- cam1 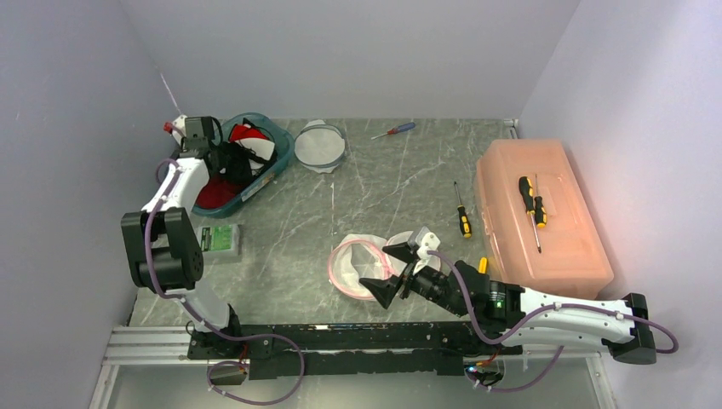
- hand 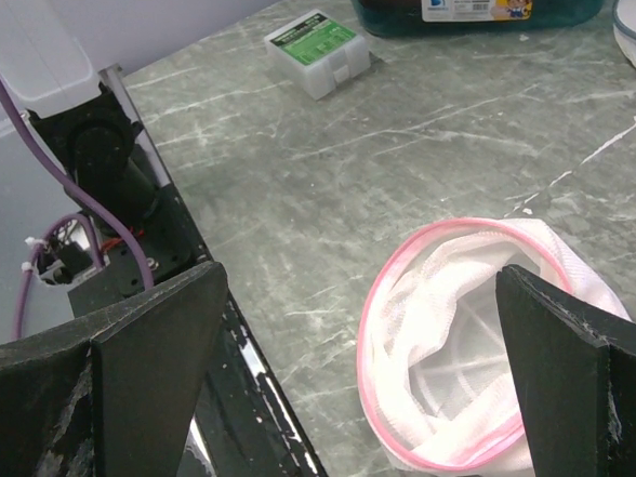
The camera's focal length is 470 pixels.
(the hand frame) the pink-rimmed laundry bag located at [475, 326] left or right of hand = right
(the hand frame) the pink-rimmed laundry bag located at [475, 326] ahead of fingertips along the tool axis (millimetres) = 85
